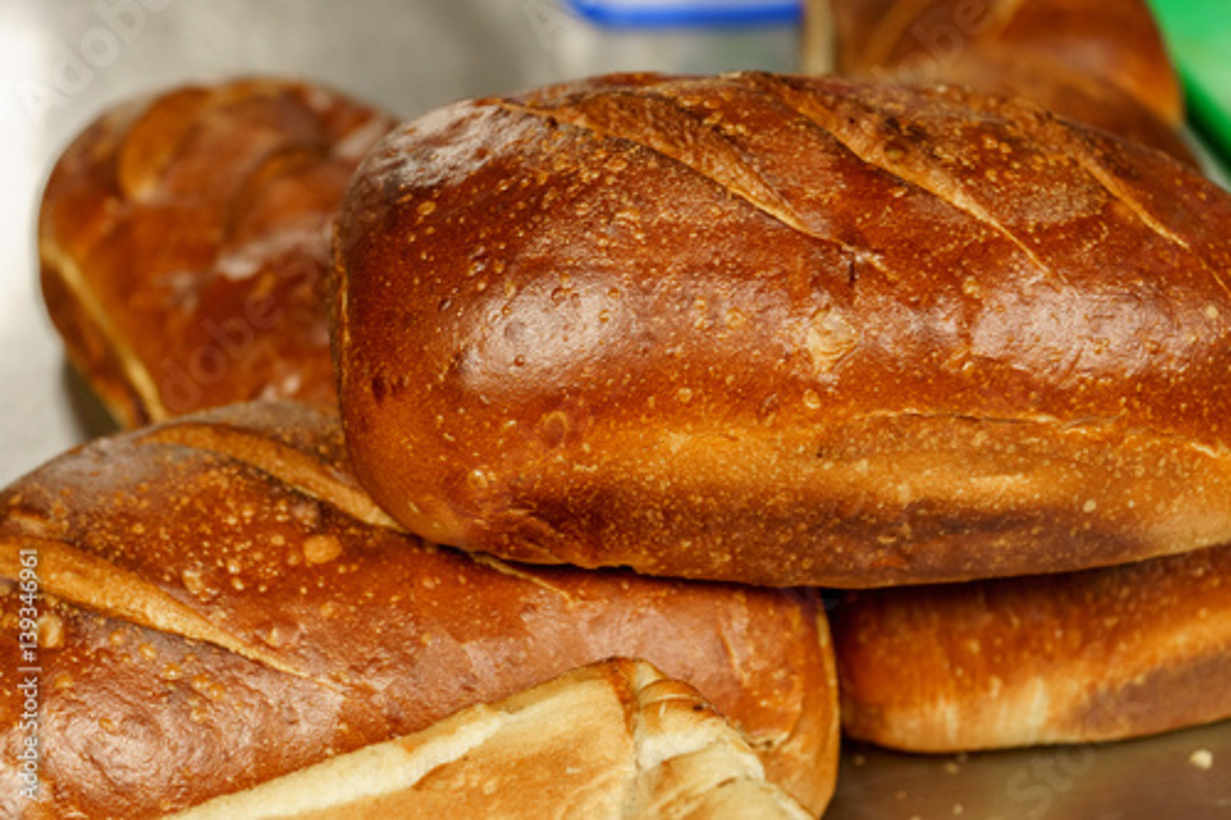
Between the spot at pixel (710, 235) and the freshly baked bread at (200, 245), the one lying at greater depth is the freshly baked bread at (200, 245).
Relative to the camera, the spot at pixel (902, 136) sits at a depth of 55 centimeters.
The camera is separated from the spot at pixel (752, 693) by 56 centimeters.
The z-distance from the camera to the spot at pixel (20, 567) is 54 centimeters.
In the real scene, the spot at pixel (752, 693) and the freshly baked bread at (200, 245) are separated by 27 centimeters, point to point.
